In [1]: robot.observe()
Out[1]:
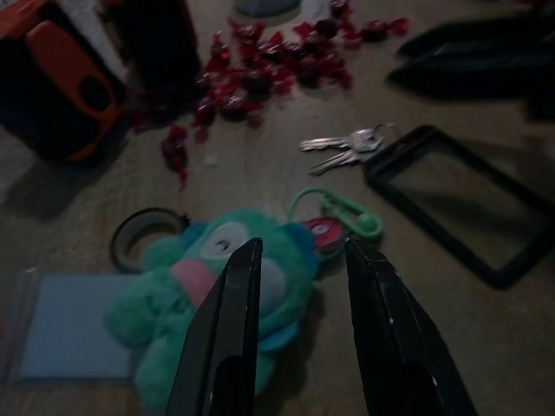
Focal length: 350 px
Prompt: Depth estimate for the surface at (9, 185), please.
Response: 25.9 cm

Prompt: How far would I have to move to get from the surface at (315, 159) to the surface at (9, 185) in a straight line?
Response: 22.9 cm

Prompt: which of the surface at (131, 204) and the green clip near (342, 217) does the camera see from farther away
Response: the surface at (131, 204)

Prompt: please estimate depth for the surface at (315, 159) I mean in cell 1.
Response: 24.5 cm

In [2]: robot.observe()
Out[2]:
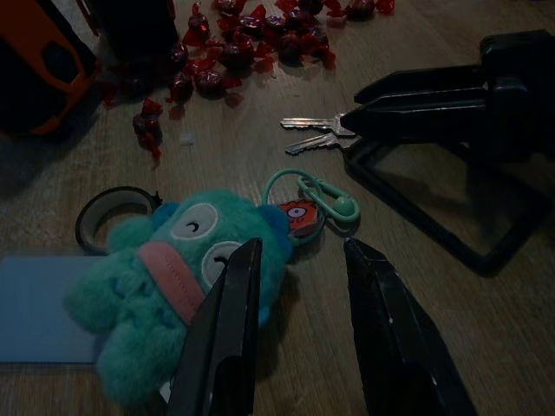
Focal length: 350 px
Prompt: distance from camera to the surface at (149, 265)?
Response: 14.6 cm

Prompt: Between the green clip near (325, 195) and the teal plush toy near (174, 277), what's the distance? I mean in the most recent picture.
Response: 10.4 cm

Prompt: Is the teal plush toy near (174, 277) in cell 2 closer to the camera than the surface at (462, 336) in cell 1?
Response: yes

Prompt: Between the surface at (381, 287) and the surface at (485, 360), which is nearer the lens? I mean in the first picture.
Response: the surface at (381, 287)

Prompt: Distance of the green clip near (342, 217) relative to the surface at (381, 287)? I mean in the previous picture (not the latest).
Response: 12.2 cm

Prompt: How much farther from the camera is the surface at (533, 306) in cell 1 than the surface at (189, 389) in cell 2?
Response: 11.1 cm

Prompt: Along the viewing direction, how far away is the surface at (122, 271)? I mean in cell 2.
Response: 14.8 cm

